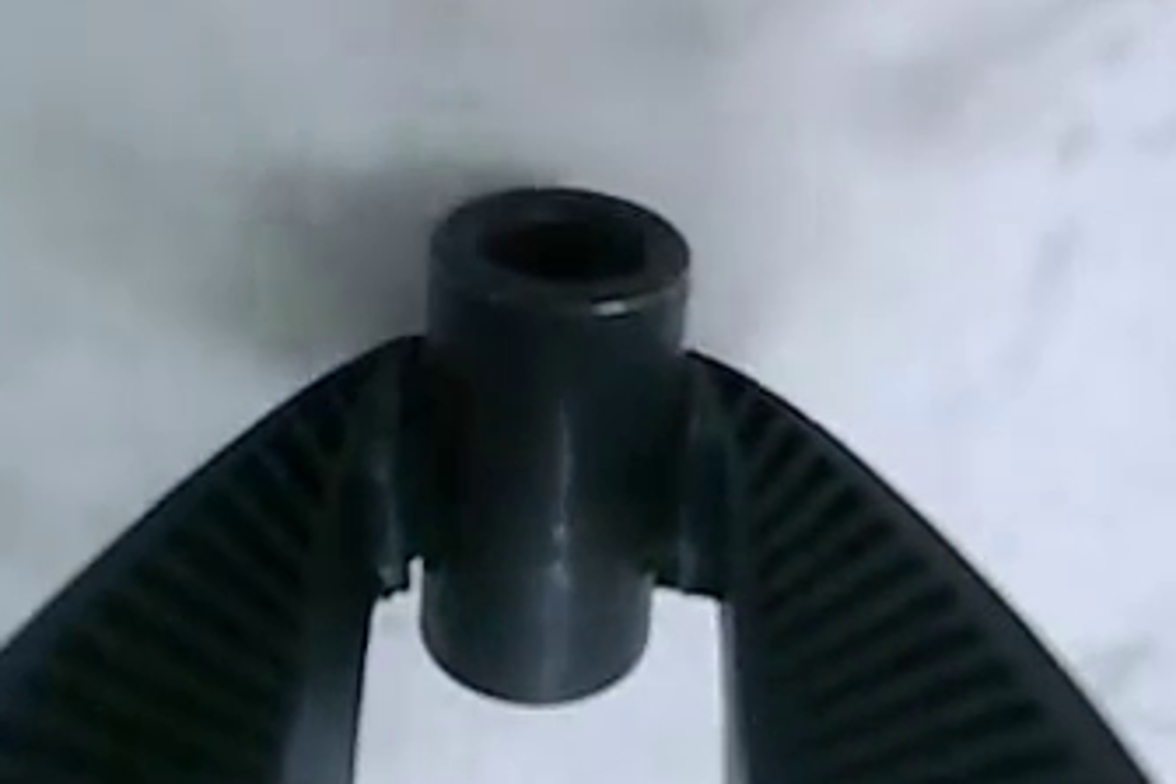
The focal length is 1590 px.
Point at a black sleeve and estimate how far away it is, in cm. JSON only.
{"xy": [558, 334], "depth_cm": 11.4}
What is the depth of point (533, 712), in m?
0.15
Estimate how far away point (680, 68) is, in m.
0.14
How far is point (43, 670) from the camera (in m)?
0.10
